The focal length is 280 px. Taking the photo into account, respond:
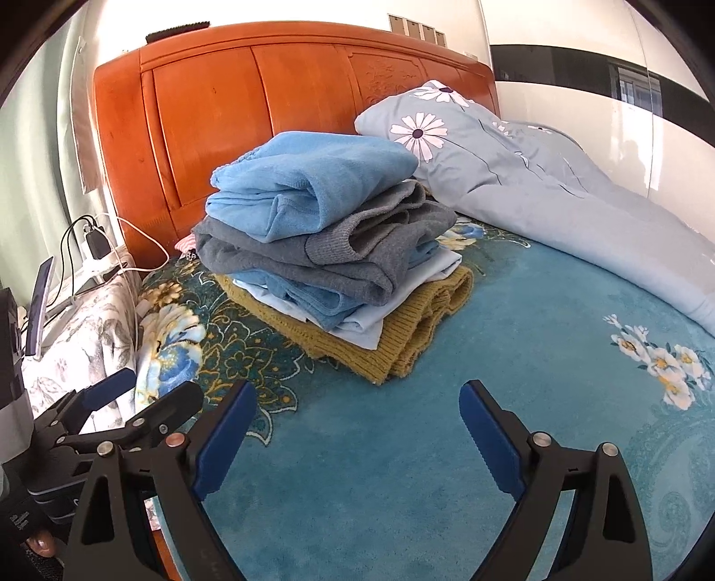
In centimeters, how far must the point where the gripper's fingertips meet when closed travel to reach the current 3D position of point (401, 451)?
9.8

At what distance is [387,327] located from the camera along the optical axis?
25.0 cm

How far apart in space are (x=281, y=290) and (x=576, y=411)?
30.4 cm

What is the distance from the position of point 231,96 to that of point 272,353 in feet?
2.00

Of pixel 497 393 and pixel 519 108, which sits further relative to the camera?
pixel 519 108

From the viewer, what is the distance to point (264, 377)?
0.26 meters

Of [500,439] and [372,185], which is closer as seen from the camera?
[500,439]

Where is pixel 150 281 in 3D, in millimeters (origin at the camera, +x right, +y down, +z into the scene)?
(-434, -56, 456)

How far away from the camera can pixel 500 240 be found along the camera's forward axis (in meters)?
0.46

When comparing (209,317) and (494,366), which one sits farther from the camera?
(209,317)

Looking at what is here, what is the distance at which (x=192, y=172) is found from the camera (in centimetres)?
49.2

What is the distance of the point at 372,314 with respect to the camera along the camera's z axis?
221 mm

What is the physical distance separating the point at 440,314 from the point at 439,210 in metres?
0.11

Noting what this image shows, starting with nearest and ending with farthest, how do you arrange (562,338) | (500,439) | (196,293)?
(500,439) → (562,338) → (196,293)

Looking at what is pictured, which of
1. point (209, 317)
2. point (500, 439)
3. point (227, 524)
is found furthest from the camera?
point (209, 317)

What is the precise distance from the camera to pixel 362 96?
64.5cm

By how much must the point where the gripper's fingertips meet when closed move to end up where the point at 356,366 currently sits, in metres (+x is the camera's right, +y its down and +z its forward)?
(-0.001, 0.014, 0.105)

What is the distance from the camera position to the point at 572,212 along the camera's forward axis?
0.42 meters

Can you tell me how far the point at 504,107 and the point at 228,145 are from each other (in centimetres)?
170.5

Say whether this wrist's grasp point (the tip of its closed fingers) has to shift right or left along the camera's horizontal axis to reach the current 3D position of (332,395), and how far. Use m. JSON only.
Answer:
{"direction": "left", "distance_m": 0.022}

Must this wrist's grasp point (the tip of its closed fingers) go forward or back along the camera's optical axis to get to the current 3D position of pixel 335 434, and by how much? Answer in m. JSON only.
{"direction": "forward", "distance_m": 0.074}

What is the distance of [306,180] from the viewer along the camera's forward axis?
17.3cm

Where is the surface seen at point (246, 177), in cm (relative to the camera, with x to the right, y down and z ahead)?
(-10.2, -12.0, 21.8)

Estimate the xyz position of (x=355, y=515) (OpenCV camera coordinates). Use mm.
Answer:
(0, 142, 147)

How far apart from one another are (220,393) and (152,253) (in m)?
0.48

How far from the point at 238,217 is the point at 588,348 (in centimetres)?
40.1

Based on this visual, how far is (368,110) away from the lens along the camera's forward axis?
23.26 inches
